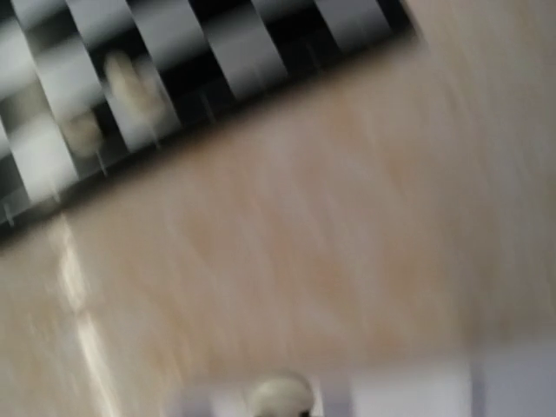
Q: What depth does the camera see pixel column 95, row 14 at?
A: Close to 229 millimetres.
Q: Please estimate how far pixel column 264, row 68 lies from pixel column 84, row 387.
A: Roughly 211 millimetres in a straight line.
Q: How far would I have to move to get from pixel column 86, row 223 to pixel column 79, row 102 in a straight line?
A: Around 69 millimetres, point to point.
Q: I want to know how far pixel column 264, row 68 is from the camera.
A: I'd estimate 230 millimetres.
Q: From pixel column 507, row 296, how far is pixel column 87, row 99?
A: That's roughly 269 millimetres.
